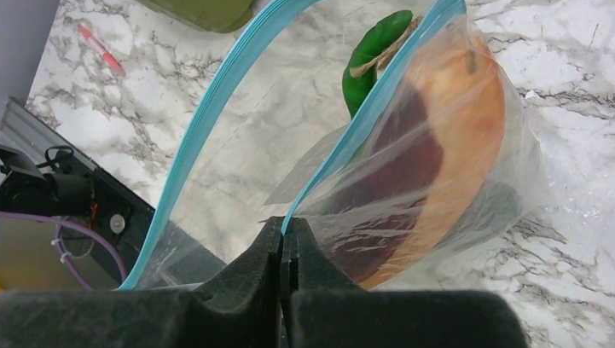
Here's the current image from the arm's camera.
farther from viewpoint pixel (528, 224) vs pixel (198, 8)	Pixel (198, 8).
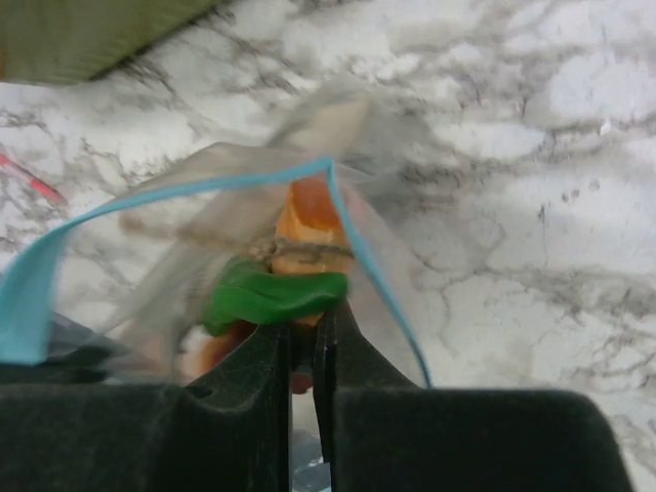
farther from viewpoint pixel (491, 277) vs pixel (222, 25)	Pixel (222, 25).
